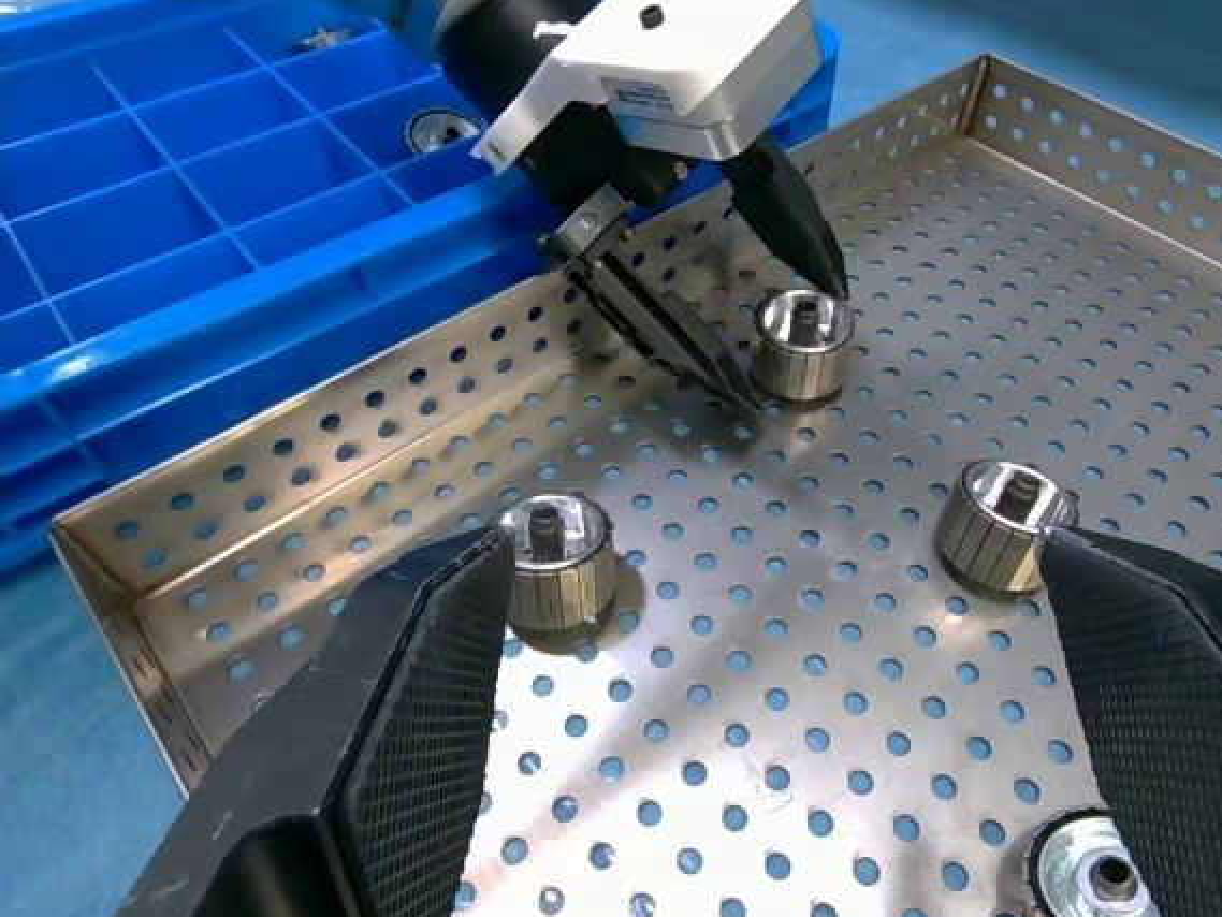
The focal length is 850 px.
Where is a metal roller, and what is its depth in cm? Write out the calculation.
Pixel: (999, 510)
Endpoints: (970, 578), (1034, 471)
Span in the image = sqrt((1034 - 970)^2 + (578 - 471)^2) = 125 px
Actual span ≈ 3.5 cm
Distance = focal length * actual span / span in the image = 850 * 3.5 / 125 = 23.8 cm
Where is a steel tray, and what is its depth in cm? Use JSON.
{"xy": [799, 735], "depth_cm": 21.8}
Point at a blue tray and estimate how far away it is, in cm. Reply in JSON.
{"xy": [288, 235], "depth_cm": 29.6}
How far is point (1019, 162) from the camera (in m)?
0.382
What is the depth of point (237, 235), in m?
0.283
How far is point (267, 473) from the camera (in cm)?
24.1
